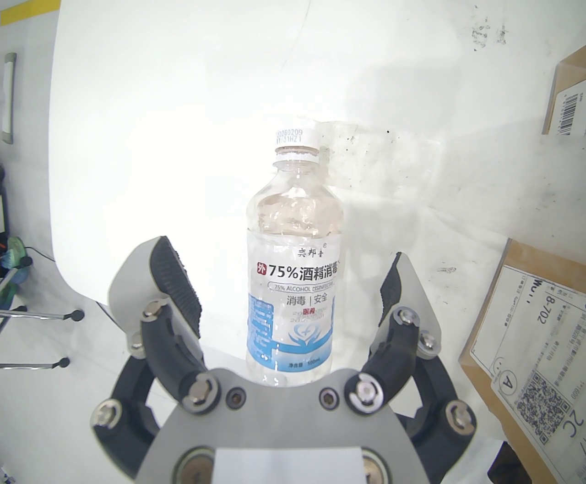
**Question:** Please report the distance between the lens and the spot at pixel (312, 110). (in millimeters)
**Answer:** 164 millimeters

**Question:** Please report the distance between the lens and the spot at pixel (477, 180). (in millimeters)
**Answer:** 148 millimeters

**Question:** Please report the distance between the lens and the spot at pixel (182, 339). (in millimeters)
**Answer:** 81 millimeters

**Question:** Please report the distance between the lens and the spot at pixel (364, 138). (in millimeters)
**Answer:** 160 millimeters

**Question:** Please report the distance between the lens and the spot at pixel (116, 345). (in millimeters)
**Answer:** 1153 millimeters

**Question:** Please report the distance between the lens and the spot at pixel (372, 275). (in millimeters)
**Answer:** 180 millimeters

